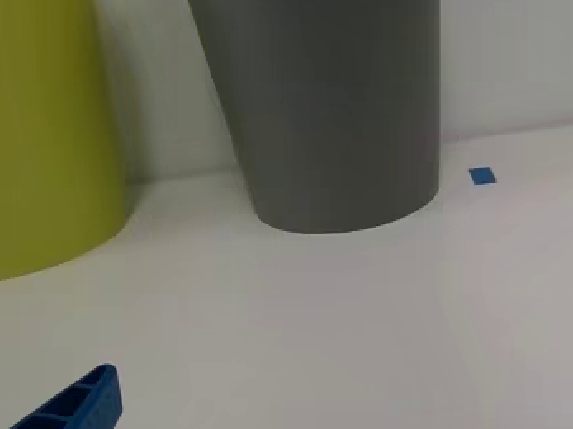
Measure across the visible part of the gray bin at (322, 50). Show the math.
Physical size: about 16.3 cm
Opposite edges: (214, 79), (438, 49)
Size in pixels = sqrt((438 - 214)^2 + (79 - 49)^2) = 226 px
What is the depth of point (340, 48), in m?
0.420
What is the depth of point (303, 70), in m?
0.425
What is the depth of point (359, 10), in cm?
41.2
